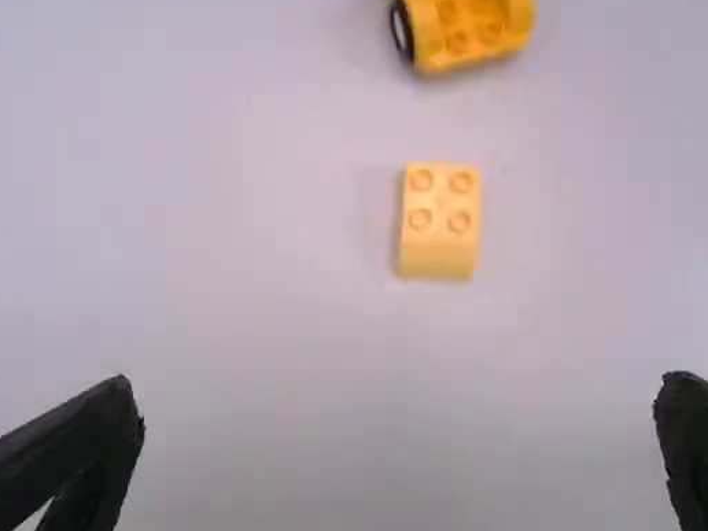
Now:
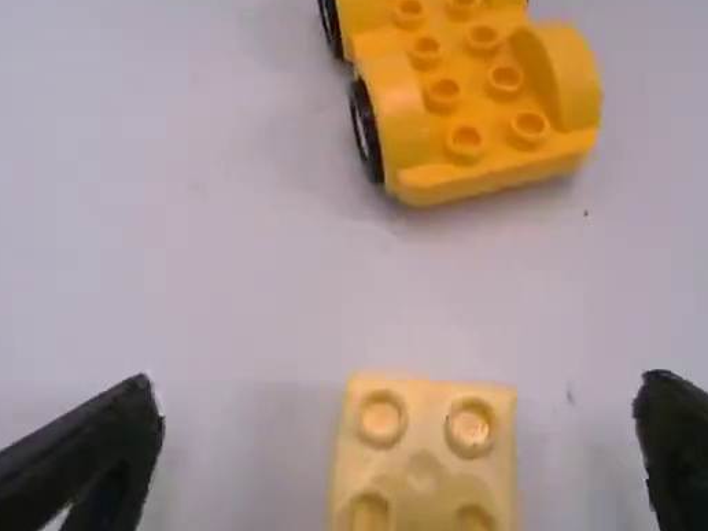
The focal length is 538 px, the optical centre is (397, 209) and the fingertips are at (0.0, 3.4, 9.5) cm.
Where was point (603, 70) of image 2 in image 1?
out of view
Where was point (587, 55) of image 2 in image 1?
out of view
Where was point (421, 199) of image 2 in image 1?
[433, 74]
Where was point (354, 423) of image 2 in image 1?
[410, 182]
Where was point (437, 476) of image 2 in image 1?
[446, 201]
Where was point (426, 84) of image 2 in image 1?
[438, 2]
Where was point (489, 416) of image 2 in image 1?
[469, 178]
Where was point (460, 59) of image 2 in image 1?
out of view
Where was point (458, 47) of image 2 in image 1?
out of view
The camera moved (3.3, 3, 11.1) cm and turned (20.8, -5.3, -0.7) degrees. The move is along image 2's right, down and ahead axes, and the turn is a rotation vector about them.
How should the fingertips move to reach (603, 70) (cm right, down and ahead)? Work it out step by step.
Same point in image 1: out of view, so can't triangulate
Depth ≈ 17.2 cm
Right of the camera = (x - centre x) * depth / focal length = (603 - 397) * 17.2 / 538 = 6.6 cm
Down from the camera = (y - centre y) * depth / focal length = (70 - 209) * 17.2 / 538 = -4.4 cm
From the fingertips = (right, down, depth) - fingertips = (6.6, -4.4, 17.2) - (0.0, 3.4, 9.5) = (6.6, -7.8, 7.7) cm
Between the fingers? no
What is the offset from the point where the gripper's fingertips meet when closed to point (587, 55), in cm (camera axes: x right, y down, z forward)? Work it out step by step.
Same point in image 1: out of view, so can't triangulate
Depth ≈ 12.9 cm
Right of the camera = (x - centre x) * depth / focal length = (587 - 397) * 12.9 / 538 = 4.6 cm
Down from the camera = (y - centre y) * depth / focal length = (55 - 209) * 12.9 / 538 = -3.7 cm
From the fingertips = (right, down, depth) - fingertips = (4.6, -3.7, 12.9) - (0.0, 3.4, 9.5) = (4.6, -7.1, 3.4) cm
Between the fingers? no
